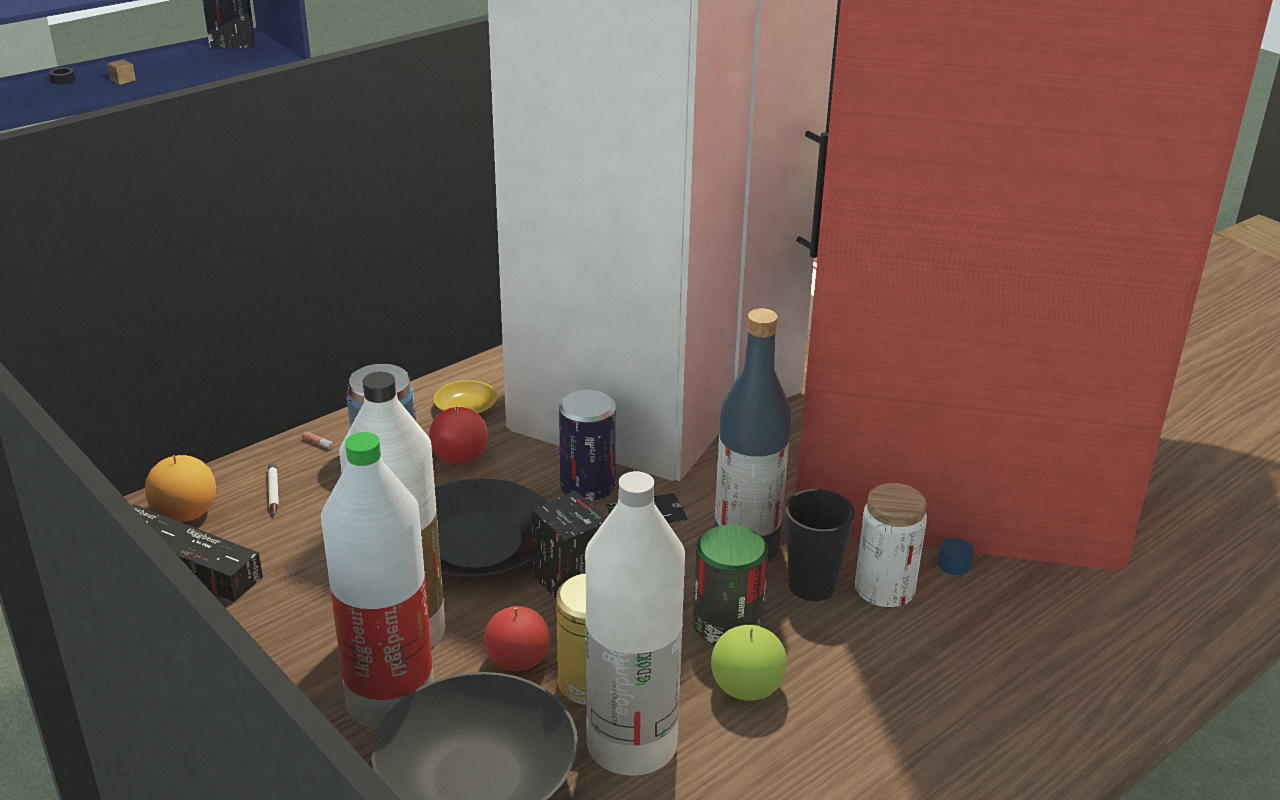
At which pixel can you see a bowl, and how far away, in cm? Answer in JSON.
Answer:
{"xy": [466, 396], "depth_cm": 189.4}

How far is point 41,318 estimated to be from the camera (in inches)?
71.28

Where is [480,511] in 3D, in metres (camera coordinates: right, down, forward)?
(-0.187, 0.131, 1.689)

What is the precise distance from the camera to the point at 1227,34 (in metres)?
1.288

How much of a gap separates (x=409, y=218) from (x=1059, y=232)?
103.8 cm

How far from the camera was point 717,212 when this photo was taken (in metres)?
1.628

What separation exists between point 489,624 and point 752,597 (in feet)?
0.882

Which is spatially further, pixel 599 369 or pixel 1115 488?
pixel 599 369

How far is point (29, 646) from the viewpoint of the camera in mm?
2008

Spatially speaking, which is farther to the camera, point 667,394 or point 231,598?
point 667,394

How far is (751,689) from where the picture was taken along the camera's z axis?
55.43 inches

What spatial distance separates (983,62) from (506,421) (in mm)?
775

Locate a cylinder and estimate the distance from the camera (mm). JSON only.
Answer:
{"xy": [955, 556], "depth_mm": 1601}

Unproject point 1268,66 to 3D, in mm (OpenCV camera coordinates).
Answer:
(2371, -1258, 5441)

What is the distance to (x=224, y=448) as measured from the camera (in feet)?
6.834

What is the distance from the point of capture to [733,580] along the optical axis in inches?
57.23

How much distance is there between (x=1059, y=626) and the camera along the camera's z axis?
154.3cm

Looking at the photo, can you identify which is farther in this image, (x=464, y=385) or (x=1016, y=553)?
(x=464, y=385)

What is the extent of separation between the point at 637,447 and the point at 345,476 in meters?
0.538
